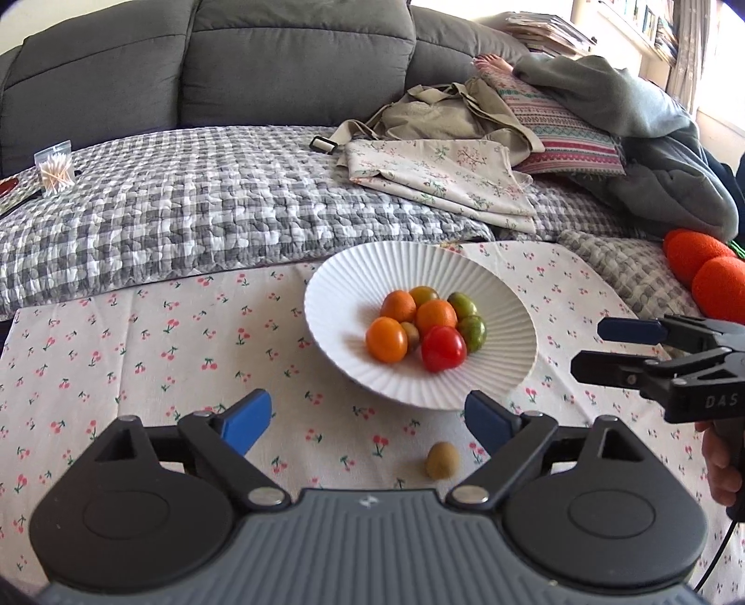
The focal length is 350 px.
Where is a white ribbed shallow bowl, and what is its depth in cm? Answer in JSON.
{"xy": [353, 278], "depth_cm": 34.1}
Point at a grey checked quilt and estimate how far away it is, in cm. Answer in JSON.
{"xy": [186, 199], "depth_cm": 35.8}
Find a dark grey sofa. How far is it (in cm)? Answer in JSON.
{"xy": [279, 61], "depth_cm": 63.8}
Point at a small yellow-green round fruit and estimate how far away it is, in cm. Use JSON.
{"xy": [443, 459], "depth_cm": 21.8}
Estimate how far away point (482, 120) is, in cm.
63.7
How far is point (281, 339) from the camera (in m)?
0.305
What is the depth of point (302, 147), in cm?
59.6
